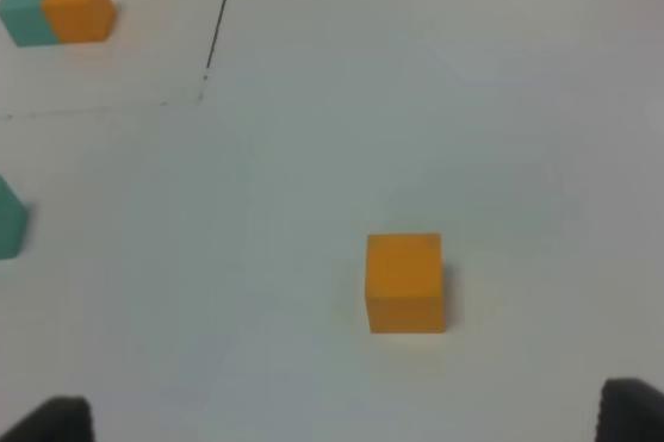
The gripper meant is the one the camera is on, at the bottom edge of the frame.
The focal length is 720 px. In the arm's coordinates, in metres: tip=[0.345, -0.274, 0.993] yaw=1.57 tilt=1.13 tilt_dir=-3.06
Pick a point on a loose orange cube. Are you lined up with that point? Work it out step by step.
Loose orange cube: pixel (407, 284)
Where the gripper would land if lowered vertically: below the image
Gap right in the image ≈ 0.021 m
Gap up in the image ≈ 0.176 m
Image right, in the arm's axes = (cos(yaw), sin(yaw)) = (cos(1.57), sin(1.57)) = (0.001, 1.000)
Image up, in the arm's axes = (-sin(yaw), cos(yaw)) = (-1.000, 0.001)
Move = gap right * image right + gap up * image up = 0.021 * (0.001, 1.000) + 0.176 * (-1.000, 0.001) = (-0.176, 0.021) m
Target = tip + move = (0.345, -0.274) + (-0.176, 0.021) = (0.169, -0.253) m
Length of the move = sqrt((-0.176)^2 + 0.021^2) = 0.177 m
Lined up (within 0.02 m)? 0.177 >= 0.02, so no
